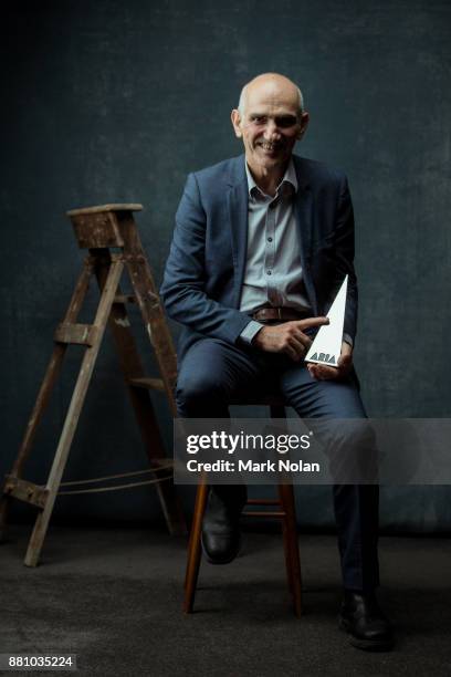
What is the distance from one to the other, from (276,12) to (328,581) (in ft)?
7.20

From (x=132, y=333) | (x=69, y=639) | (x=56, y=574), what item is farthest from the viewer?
(x=132, y=333)

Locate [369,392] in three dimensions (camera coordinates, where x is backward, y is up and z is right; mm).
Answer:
(-3750, -217, 584)

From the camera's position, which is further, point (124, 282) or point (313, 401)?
point (124, 282)

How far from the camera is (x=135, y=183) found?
3824mm

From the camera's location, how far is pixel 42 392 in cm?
363

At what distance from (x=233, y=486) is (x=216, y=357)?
0.39 metres

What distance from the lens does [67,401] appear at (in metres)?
3.92

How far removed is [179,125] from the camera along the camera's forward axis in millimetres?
3781

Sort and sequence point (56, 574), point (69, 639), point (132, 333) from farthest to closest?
1. point (132, 333)
2. point (56, 574)
3. point (69, 639)

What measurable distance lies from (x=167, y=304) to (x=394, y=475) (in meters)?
1.42

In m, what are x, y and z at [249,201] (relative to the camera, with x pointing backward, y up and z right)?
(-2.91, 0.43, 0.07)

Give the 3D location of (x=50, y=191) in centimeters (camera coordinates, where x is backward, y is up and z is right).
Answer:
(-388, 61, -73)

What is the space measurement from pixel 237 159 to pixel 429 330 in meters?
1.21

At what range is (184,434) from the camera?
2795 millimetres

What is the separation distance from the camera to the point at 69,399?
3.92 metres

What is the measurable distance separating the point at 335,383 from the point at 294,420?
117cm

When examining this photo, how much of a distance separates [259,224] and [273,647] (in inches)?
49.5

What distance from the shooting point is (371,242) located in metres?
3.71

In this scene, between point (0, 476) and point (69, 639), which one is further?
point (0, 476)

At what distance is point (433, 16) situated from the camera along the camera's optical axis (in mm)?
3625

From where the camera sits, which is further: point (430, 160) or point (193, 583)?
point (430, 160)

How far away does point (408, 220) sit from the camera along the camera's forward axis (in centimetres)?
369
